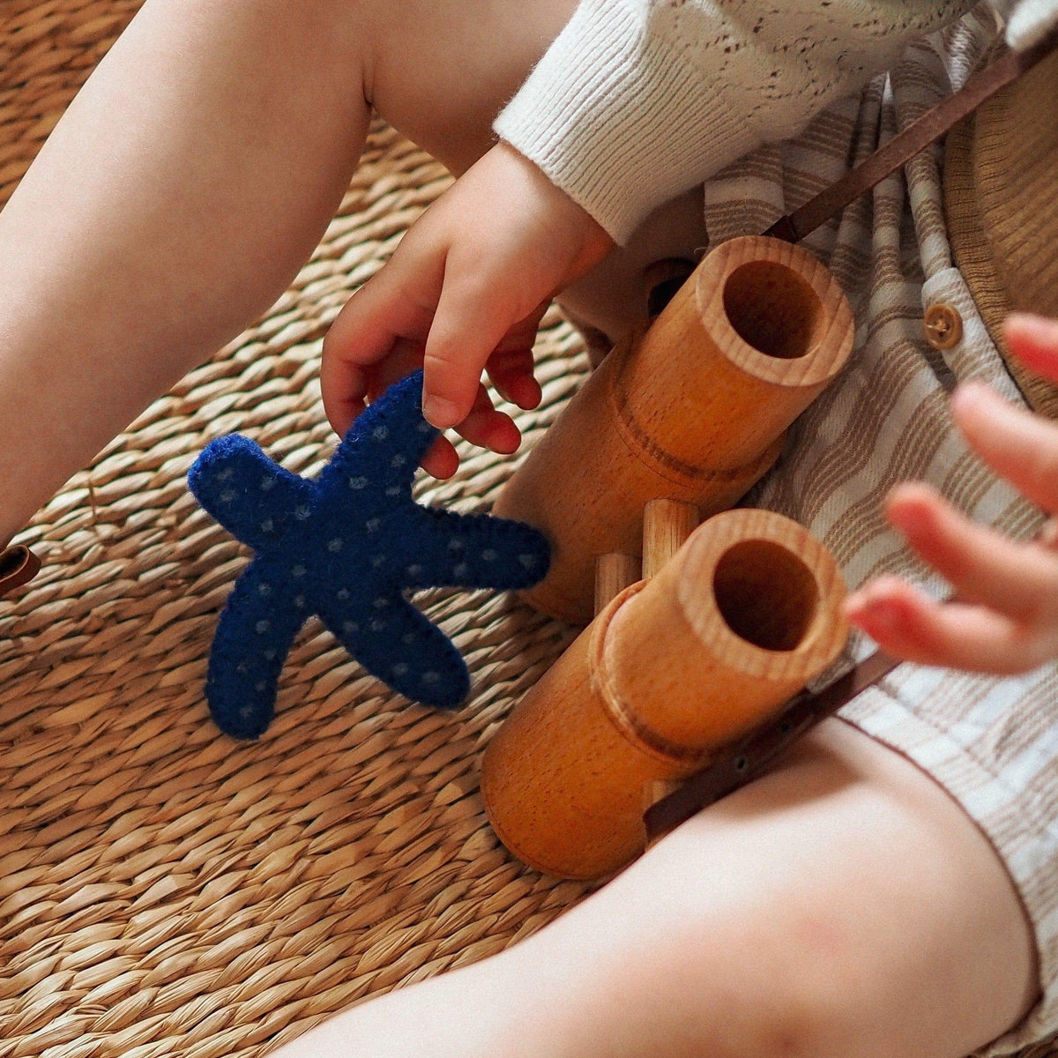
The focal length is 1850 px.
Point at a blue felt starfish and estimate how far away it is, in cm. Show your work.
Position in the image: (347, 562)
Opposite edges: (217, 629), (528, 527)
Size in pixels = √((528 - 217)² + (629 - 527)²) = 327 px
True size ≈ 7.3 cm
Distance = focal length × true size / size in pixels = 1850 × 7.3 / 327 = 41.3 cm
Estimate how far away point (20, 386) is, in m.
0.402
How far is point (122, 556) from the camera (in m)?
0.459
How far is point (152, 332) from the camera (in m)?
0.415
